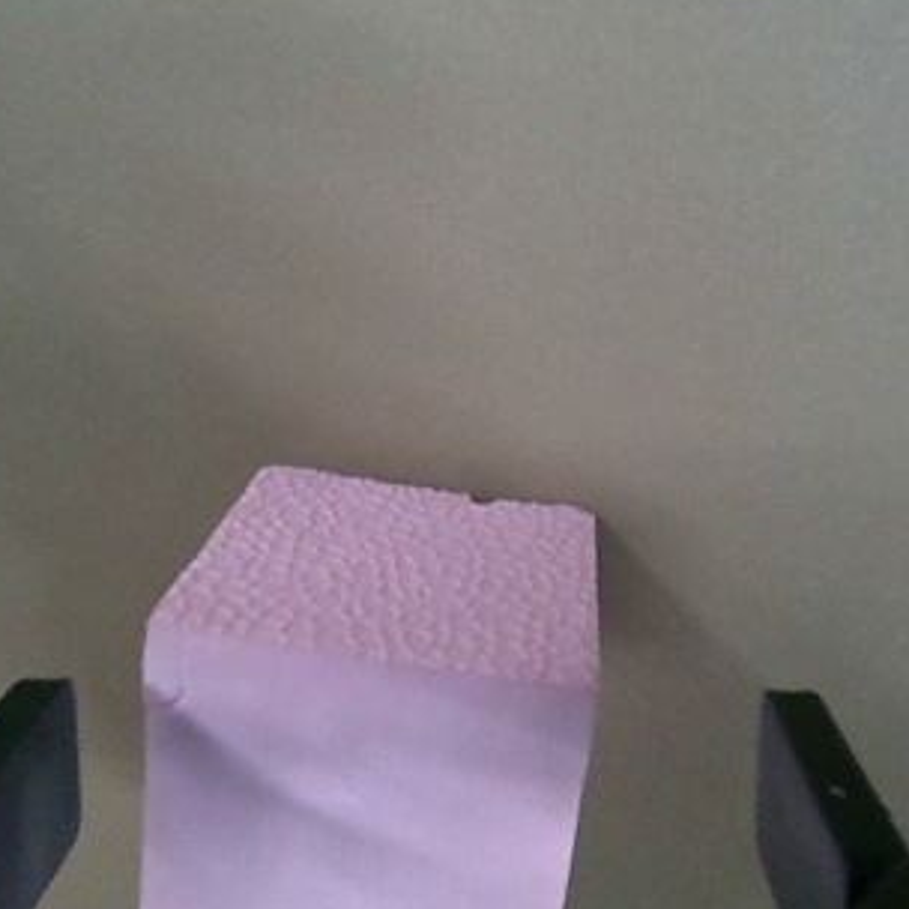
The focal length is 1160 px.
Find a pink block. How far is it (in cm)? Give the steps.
Pixel: (375, 653)
Edges: (148, 739), (588, 752)
Apparent size = sqrt((588 - 148)^2 + (752 - 739)^2) = 440 px
Actual size: about 5.6 cm
Depth = focal length * actual size / apparent size = 1160 * 5.6 / 440 = 14.8 cm
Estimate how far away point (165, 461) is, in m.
0.206
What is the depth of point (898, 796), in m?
0.207
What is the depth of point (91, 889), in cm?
22.5
